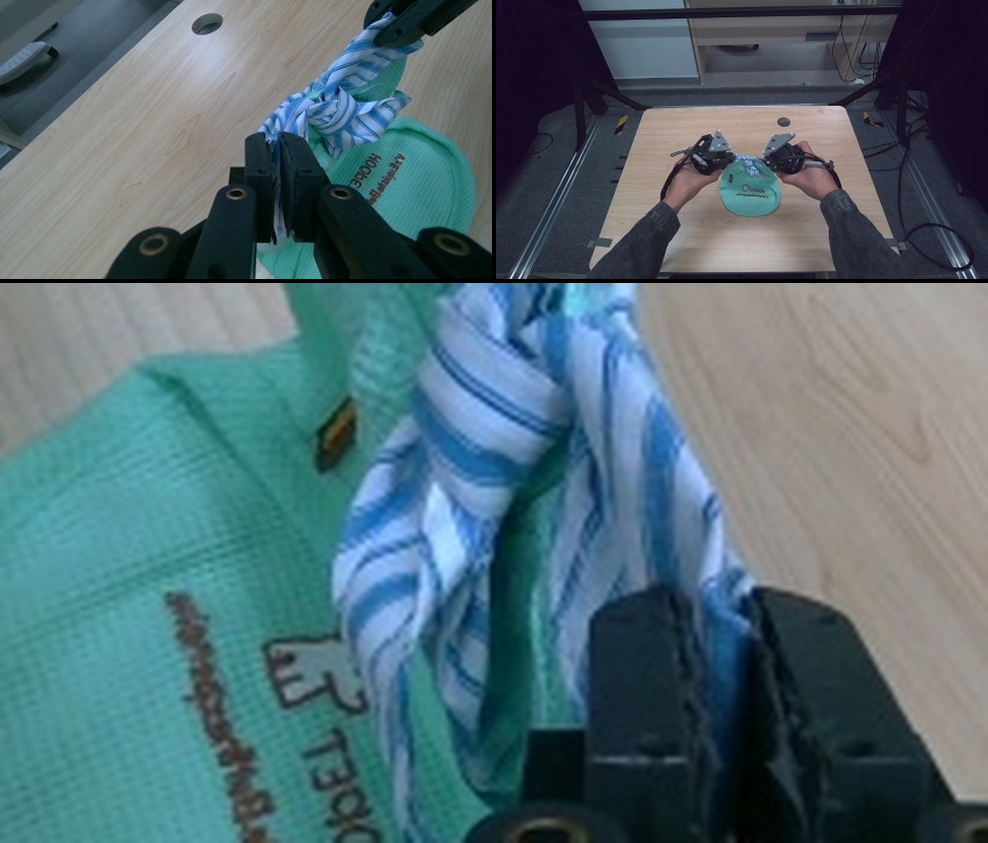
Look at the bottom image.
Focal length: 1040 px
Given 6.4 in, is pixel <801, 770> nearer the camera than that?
Yep

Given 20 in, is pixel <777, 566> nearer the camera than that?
Yep

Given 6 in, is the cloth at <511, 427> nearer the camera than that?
Yep

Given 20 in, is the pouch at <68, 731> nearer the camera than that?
Yep

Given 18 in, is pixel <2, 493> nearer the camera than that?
Yep

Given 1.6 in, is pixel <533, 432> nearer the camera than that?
Nope

